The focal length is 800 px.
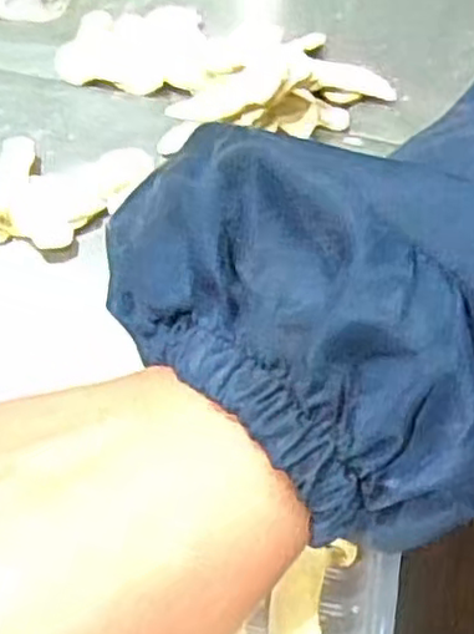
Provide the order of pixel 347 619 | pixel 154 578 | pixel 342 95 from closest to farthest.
pixel 154 578 < pixel 347 619 < pixel 342 95

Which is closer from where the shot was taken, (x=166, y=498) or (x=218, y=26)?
(x=166, y=498)

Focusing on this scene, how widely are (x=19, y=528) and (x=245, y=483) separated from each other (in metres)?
0.05

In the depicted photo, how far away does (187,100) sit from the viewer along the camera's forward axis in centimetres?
48.0

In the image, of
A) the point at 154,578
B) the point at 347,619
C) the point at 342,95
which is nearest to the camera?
the point at 154,578

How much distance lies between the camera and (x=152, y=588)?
0.608 ft

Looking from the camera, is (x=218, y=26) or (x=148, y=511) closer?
(x=148, y=511)

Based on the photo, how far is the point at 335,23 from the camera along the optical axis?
0.57 metres

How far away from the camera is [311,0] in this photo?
587 millimetres

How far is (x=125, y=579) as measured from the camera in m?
0.18

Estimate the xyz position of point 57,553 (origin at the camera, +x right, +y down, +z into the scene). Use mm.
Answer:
(-41, 55, 188)

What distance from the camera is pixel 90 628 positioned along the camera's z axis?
181 mm

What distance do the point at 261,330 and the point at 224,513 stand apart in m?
0.04

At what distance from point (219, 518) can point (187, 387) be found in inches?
1.33

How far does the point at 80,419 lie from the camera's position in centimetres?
20.4

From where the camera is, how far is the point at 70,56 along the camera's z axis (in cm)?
50.3

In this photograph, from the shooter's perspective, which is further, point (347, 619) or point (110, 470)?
point (347, 619)

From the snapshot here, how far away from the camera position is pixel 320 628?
28.1 centimetres

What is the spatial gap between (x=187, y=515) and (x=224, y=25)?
0.42 metres

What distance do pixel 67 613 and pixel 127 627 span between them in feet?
0.05

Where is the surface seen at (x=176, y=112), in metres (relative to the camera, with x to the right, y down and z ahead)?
(-0.036, -0.121, 0.474)

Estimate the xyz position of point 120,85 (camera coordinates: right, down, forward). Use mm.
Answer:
(-72, -142, 492)

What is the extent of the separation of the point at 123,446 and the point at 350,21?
1.540 feet
